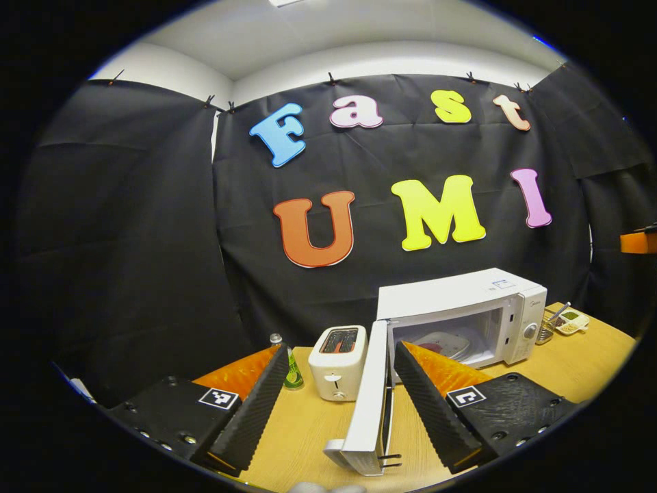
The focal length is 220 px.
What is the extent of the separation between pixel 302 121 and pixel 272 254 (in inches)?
25.37

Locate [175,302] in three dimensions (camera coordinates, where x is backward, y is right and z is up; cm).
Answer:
(-59.1, -52.8, -21.3)

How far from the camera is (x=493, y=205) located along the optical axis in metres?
0.66

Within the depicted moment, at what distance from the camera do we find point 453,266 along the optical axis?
70.4 cm

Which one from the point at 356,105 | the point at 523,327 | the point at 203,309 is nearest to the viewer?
the point at 523,327

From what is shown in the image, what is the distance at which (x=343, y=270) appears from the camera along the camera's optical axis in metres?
0.77

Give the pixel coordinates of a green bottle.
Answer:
(293,373)

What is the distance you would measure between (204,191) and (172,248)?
28.6cm

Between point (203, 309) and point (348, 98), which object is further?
point (348, 98)

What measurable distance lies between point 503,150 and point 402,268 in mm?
741

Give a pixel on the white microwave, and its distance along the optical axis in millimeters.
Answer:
(458, 294), 426 millimeters

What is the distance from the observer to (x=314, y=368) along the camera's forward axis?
396 millimetres

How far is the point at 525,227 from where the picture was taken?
0.61 metres

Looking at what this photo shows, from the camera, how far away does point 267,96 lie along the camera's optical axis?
0.80 meters

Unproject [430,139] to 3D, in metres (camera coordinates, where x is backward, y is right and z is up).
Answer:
(-0.719, 0.401, 0.499)

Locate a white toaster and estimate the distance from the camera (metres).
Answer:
(337, 352), 0.426 metres

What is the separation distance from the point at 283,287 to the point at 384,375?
61.5 centimetres

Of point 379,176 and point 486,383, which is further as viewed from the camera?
point 379,176

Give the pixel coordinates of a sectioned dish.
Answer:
[569, 320]

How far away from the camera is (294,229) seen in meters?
0.79

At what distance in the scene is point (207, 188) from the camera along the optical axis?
0.75 meters
